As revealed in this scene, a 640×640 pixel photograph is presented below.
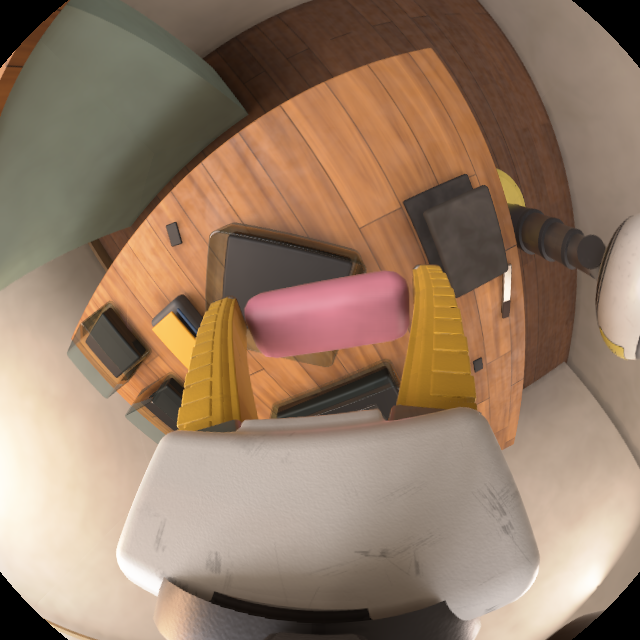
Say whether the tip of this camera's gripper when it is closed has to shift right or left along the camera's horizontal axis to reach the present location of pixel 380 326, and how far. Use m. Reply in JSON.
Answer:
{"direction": "right", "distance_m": 0.034}

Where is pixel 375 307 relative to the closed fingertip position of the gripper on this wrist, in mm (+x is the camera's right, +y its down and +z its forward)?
(29, 9, -27)

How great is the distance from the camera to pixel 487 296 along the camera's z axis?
1.589 feet

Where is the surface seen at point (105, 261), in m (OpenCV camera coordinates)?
(-1.400, -0.382, 1.137)

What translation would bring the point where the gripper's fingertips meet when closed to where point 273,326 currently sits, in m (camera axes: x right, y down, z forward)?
(-0.032, 0.020, -0.017)

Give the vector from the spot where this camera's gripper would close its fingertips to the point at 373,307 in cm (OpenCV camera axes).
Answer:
(2.8, 0.9, -2.7)

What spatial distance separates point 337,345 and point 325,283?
4.1cm

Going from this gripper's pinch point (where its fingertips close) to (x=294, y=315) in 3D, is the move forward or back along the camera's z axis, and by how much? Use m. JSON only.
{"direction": "back", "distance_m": 0.021}

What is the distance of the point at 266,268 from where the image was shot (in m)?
0.423

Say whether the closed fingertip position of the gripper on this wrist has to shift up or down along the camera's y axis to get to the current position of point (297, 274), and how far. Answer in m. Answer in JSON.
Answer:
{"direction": "up", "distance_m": 0.065}

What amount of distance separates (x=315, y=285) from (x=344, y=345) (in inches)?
1.71

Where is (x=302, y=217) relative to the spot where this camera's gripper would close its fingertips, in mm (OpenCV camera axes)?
(-35, -171, 252)

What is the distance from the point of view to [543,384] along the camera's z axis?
159.1 centimetres

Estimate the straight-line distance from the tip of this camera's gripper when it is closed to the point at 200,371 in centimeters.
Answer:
10.0

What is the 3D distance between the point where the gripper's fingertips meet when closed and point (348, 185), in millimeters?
316

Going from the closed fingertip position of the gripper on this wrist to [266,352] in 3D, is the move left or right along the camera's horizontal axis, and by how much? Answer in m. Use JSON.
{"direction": "left", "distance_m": 0.040}

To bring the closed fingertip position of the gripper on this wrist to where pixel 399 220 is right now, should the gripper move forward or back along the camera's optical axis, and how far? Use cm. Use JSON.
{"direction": "forward", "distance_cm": 24.8}

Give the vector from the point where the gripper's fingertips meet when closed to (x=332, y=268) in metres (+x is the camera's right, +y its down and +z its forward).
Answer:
(0.018, -0.074, 0.253)

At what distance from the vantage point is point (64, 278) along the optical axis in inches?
33.02

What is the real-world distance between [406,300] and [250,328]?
100mm
